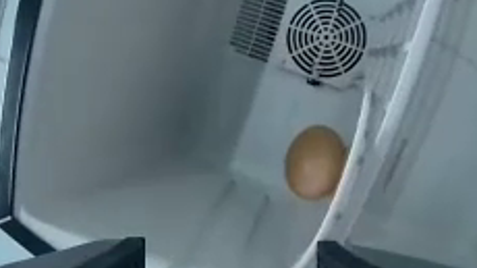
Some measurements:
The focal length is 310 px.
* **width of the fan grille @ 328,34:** 0.081 meters
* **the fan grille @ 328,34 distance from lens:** 0.304 meters
